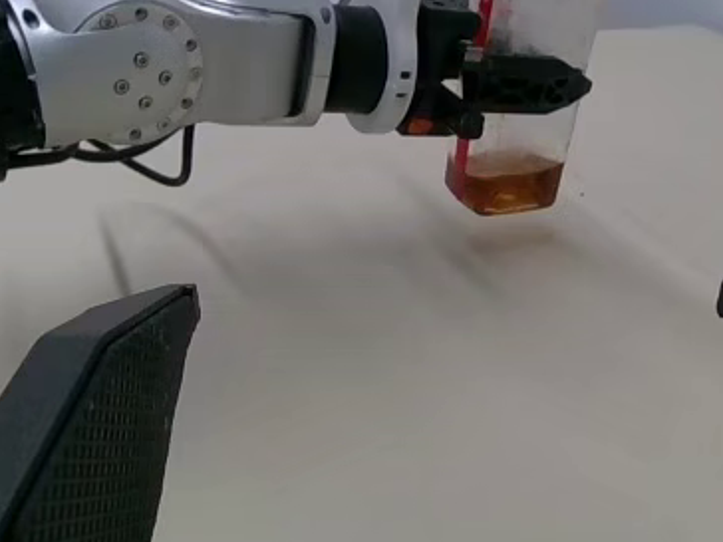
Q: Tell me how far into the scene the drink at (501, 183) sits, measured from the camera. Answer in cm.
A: 42.8 cm
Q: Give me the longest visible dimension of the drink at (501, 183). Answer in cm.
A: 6.2 cm
